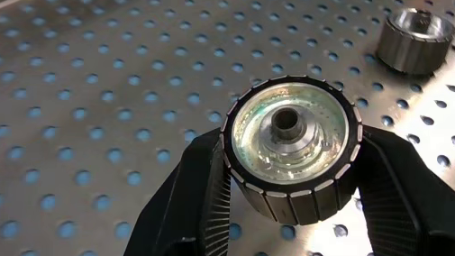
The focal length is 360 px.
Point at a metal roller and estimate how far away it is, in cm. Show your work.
Position in the image: (415, 40)
Opposite edges: (383, 29), (446, 53)
Apparent span = sqrt((446 - 383)**2 + (53 - 29)**2) = 67 px
Actual span ~ 3.7 cm
Depth = focal length * actual span / apparent span = 360 * 3.7 / 67 = 19.9 cm
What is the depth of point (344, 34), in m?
0.223
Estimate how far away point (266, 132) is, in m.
0.097
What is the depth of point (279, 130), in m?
0.092
